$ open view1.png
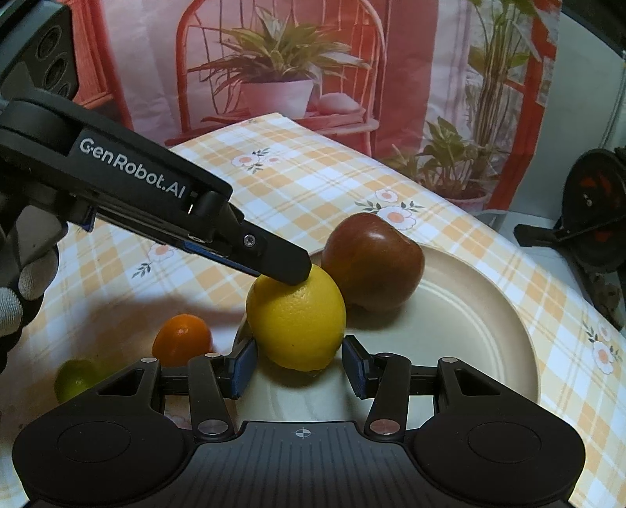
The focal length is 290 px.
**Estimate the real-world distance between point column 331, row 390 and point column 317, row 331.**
5.8cm

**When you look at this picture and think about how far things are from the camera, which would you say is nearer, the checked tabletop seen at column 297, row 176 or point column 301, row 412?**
point column 301, row 412

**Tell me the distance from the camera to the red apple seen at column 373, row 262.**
15.8cm

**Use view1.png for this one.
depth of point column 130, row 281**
23.3cm

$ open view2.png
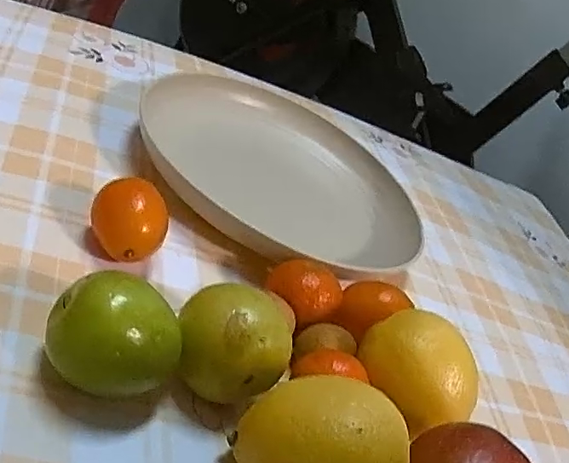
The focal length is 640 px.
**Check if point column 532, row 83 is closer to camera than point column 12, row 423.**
nope

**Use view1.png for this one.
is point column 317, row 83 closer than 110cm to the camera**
yep

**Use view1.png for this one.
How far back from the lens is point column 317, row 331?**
12.9cm

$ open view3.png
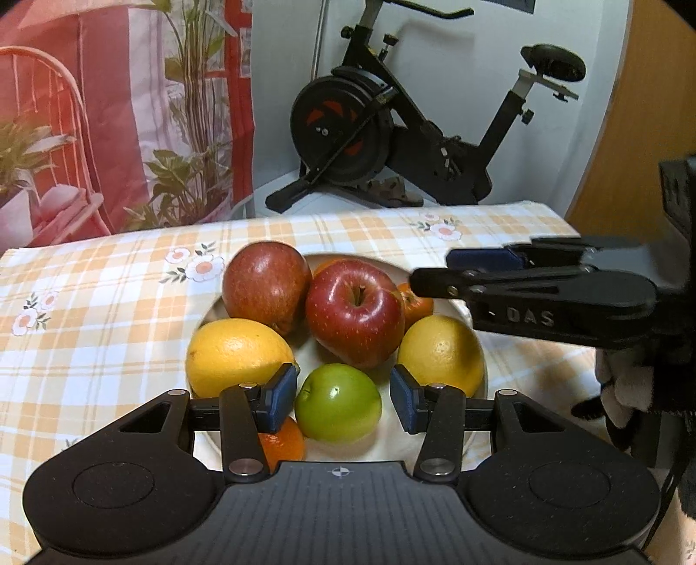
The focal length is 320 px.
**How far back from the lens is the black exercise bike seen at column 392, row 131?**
106.7cm

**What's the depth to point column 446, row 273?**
18.1cm

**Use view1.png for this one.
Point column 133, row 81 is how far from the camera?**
42.0cm

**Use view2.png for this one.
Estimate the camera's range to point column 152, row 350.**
21.2cm

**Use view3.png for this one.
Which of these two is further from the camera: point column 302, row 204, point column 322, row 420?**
point column 302, row 204

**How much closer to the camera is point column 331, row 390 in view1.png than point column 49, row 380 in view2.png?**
5.2cm

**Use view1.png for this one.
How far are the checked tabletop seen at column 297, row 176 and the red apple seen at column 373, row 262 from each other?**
20.9cm

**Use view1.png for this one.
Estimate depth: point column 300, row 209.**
28.7cm

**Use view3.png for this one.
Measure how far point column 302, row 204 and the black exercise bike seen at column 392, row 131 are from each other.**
48.0cm

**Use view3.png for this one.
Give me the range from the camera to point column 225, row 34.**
54.7cm

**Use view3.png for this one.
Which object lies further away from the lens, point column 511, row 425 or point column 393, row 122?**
point column 393, row 122

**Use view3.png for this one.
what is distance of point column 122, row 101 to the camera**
41.4cm

